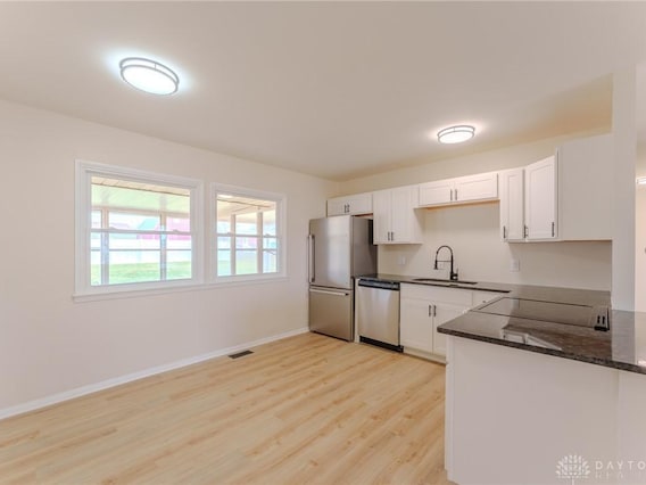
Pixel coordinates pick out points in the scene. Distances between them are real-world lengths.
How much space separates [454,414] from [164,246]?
3.14 meters

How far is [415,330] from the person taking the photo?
3677 millimetres

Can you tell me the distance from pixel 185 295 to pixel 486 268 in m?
3.62

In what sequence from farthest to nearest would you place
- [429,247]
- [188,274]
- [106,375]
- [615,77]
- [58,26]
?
[429,247], [188,274], [106,375], [615,77], [58,26]

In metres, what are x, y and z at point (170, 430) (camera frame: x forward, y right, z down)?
(2.18, -1.12, 1.37)

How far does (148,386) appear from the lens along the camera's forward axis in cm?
286

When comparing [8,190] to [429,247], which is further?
[429,247]

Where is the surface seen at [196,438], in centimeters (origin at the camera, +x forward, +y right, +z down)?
(210, -89, 138)

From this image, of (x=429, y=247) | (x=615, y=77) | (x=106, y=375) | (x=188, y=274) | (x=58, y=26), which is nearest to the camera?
(x=58, y=26)

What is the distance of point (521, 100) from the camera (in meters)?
2.40

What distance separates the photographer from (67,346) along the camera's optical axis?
8.66 ft

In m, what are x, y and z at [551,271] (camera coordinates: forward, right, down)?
(3.30, 2.46, 0.31)

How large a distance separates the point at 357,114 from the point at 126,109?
1990 millimetres

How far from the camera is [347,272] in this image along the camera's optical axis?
4.32m

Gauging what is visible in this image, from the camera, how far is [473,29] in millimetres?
1610

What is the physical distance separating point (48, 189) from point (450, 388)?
345 centimetres

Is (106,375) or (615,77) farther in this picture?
(106,375)

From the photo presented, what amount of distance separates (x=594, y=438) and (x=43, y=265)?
12.5 ft

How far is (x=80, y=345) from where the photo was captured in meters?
2.70

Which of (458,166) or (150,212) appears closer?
(150,212)

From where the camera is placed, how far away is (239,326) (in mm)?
3901

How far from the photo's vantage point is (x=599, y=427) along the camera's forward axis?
1314 millimetres

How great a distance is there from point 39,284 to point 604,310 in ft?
14.4
